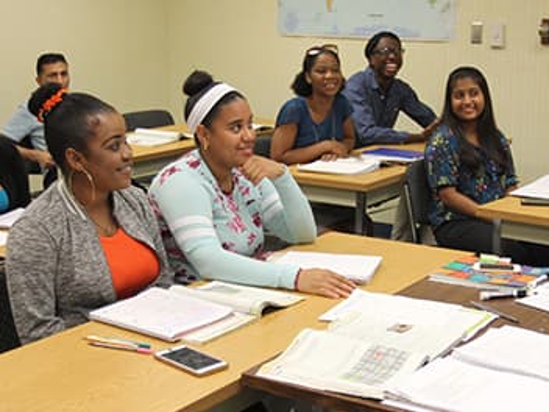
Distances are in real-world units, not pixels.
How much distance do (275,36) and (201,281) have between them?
409 centimetres

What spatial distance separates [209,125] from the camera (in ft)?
8.39

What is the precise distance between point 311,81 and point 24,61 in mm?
2277

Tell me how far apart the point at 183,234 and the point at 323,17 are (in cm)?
385

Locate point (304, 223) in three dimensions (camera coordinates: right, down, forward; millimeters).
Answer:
(93, 54, 2758)

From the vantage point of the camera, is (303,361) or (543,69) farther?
(543,69)

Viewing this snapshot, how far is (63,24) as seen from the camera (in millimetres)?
6171

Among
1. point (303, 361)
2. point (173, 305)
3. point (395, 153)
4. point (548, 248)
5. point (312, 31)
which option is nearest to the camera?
point (303, 361)

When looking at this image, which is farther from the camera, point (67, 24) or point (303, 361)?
point (67, 24)

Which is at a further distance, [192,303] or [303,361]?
[192,303]

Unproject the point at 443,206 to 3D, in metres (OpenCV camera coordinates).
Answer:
(0.71, 0.00, 3.76)

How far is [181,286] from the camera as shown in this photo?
7.84 feet

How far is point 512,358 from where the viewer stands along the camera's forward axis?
5.85ft

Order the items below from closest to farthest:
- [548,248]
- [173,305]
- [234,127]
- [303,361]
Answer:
[303,361], [173,305], [234,127], [548,248]

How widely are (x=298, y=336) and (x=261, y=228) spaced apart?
2.60ft

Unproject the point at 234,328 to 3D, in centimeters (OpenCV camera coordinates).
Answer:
(-9, 27, 205)

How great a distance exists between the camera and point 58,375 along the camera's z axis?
181cm

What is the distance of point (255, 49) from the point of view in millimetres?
6407

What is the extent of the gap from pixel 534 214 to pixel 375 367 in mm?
1556

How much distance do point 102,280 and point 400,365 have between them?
84 cm

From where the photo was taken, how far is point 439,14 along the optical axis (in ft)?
18.1

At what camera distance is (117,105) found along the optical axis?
661 cm

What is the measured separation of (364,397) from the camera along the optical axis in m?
1.65
